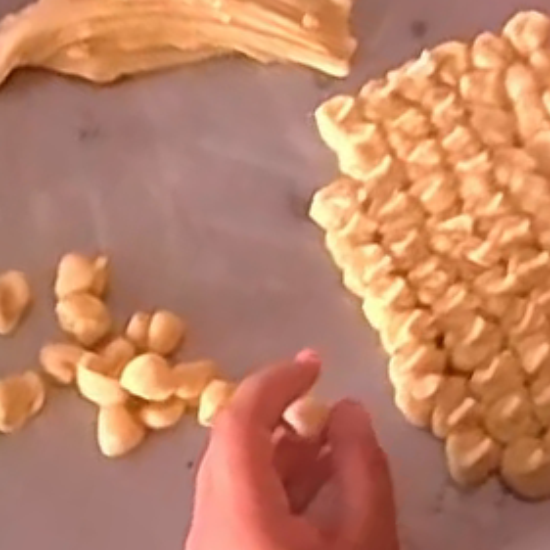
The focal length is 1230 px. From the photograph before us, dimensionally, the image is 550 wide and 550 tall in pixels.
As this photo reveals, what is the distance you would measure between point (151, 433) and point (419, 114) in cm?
19.6

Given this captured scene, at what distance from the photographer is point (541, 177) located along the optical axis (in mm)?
576

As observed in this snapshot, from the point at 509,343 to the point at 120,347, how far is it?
0.172 metres

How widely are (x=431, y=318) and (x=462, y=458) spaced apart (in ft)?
0.211

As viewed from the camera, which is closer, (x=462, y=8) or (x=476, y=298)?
(x=476, y=298)

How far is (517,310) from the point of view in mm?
548

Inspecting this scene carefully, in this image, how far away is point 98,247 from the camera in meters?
0.582

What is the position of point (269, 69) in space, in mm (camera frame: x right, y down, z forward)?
(-3, -98, 609)

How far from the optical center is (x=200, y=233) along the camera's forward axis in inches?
22.99

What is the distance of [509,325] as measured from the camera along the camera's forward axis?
547 mm

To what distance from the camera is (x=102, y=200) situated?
1.940 feet

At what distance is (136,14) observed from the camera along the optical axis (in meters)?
0.601

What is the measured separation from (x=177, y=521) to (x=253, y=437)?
0.286ft

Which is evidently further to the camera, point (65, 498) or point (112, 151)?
point (112, 151)

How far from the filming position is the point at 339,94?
59.3 cm

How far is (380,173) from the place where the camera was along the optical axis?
57.5 cm

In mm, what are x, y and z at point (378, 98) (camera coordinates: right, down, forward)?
(49, -83, 598)

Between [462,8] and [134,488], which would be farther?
[462,8]

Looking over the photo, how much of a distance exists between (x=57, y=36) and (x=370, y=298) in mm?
195

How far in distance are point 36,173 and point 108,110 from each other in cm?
4.7

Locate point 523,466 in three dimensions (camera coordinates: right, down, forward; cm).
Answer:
(10.7, 8.2, 52.1)
